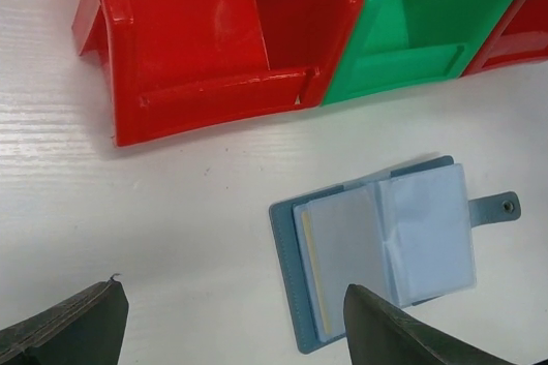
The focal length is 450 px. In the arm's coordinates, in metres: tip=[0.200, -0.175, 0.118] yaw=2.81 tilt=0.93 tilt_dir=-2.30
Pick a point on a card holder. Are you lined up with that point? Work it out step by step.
Card holder: pixel (376, 232)
Spot straight below the gripper: (149, 262)
Error right in the picture ≈ 0.162 m
Error up in the picture ≈ 0.015 m
Picture right, in the arm's axes = (cos(yaw), sin(yaw)) = (cos(2.81), sin(2.81)) = (-0.946, 0.326)
Picture up, in the arm's axes = (-sin(yaw), cos(yaw)) = (-0.326, -0.946)
Move = error right · picture right + error up · picture up = 0.162 · (-0.946, 0.326) + 0.015 · (-0.326, -0.946) = (-0.158, 0.039) m
Target = tip + move = (0.200, -0.175) + (-0.158, 0.039) = (0.042, -0.136) m
Distance to move = √((-0.158)² + 0.039²) = 0.163 m
Lined up (within 0.02 m)? 0.163 ≥ 0.02, so no
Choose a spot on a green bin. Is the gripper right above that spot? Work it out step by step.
Green bin: pixel (422, 30)
Spot straight below the gripper: (149, 262)
Error right in the picture ≈ 0.166 m
Error up in the picture ≈ 0.143 m
Picture right, in the arm's axes = (cos(yaw), sin(yaw)) = (cos(2.81), sin(2.81)) = (-0.946, 0.326)
Picture up, in the arm's axes = (-sin(yaw), cos(yaw)) = (-0.326, -0.946)
Move = error right · picture right + error up · picture up = 0.166 · (-0.946, 0.326) + 0.143 · (-0.326, -0.946) = (-0.204, -0.081) m
Target = tip + move = (0.200, -0.175) + (-0.204, -0.081) = (-0.004, -0.256) m
Distance to move = √((-0.204)² + (-0.081)²) = 0.219 m
Lined up (within 0.02 m)? 0.219 ≥ 0.02, so no
